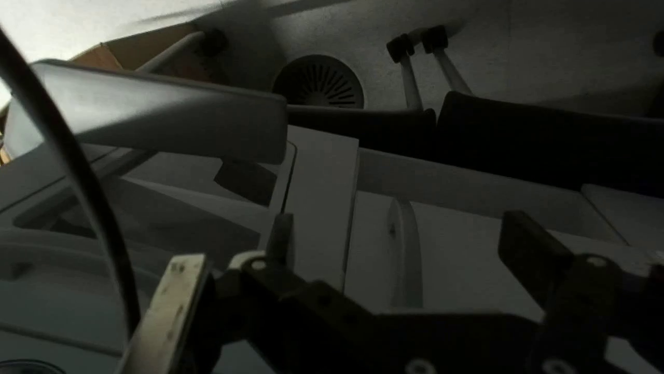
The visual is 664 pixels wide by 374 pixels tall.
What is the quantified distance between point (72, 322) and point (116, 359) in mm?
30

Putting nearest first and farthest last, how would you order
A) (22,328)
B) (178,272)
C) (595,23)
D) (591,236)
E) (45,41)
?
(178,272), (22,328), (591,236), (595,23), (45,41)

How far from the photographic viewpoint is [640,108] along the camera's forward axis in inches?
35.40

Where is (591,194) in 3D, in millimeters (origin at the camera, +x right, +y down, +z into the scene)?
(279, 7, 410)

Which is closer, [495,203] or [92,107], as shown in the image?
[92,107]

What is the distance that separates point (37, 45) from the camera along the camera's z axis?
102.5cm

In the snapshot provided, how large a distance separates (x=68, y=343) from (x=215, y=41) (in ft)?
2.89

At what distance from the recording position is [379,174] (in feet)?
1.40

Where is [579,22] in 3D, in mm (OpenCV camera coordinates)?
(534, -357, 820)

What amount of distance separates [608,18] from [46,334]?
1.05 m

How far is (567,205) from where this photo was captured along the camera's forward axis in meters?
0.42

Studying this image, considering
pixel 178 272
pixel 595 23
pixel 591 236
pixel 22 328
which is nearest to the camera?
pixel 178 272

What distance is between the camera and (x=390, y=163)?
1.384 ft

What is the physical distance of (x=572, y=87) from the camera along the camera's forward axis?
894 mm

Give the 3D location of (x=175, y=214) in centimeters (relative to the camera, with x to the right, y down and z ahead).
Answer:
(-12.9, 2.2, 31.4)

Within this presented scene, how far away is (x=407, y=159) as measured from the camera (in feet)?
1.39

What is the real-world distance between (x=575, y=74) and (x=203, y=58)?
2.842 ft

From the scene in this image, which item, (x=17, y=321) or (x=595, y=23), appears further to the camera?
(x=595, y=23)

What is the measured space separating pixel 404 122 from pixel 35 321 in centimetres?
38.7

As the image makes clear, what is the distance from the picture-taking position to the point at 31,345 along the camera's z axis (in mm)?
158

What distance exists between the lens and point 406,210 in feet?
0.94

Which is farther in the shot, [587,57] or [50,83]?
[587,57]

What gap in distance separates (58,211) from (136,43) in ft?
1.94
